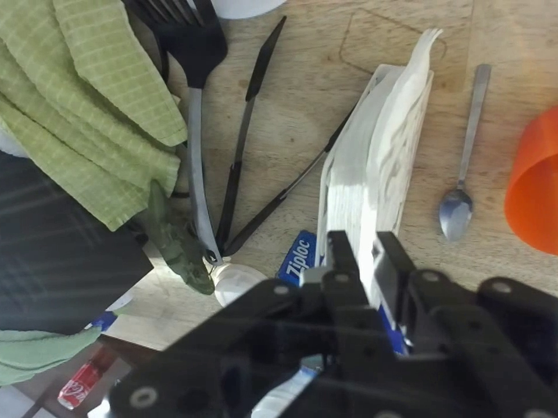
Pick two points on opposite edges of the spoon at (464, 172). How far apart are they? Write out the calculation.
Physical span ≈ 14.5 cm
Edge pixels: (448, 240), (491, 70)
Span in pixels = √((491 − 448)² + (240 − 70)²) = 175 px
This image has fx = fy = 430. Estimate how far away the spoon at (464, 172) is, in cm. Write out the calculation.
Depth = focal length × physical span ÷ span in pixels = 430 × 14.5 ÷ 175 = 35.6 cm
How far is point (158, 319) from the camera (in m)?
0.699
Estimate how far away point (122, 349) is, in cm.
118.5
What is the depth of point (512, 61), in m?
0.291
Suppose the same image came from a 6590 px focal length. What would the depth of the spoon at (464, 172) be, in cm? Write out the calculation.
Depth = focal length × physical span ÷ span in pixels = 6590 × 14.5 ÷ 175 = 546.0 cm
